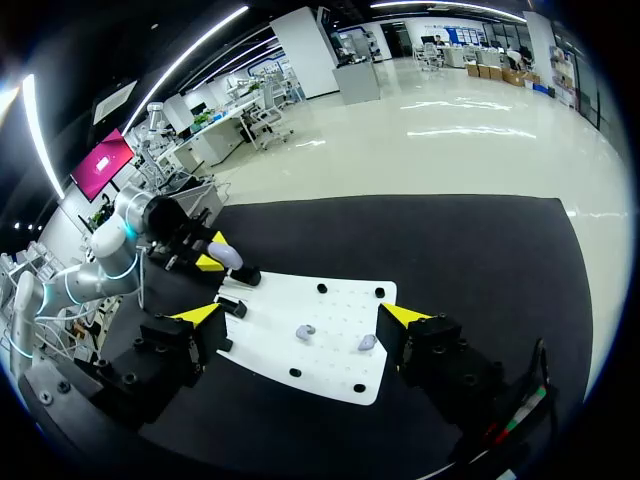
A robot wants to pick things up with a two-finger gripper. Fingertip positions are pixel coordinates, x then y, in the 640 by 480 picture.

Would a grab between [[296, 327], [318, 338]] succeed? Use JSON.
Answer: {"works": true}

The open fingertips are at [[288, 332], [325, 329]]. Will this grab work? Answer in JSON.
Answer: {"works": true}

